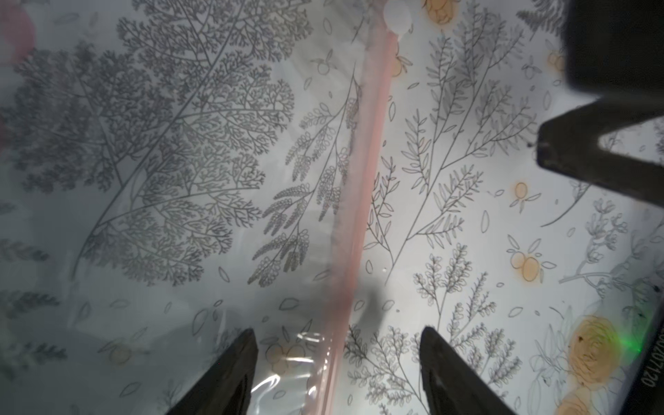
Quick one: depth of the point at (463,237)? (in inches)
approximately 4.9 in
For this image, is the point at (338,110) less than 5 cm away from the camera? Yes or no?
no
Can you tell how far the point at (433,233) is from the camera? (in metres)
approximately 0.122 m
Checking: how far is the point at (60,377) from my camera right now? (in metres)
approximately 0.092 m
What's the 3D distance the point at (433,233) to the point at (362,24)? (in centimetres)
approximately 10.6 cm
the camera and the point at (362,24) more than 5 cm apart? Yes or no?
yes
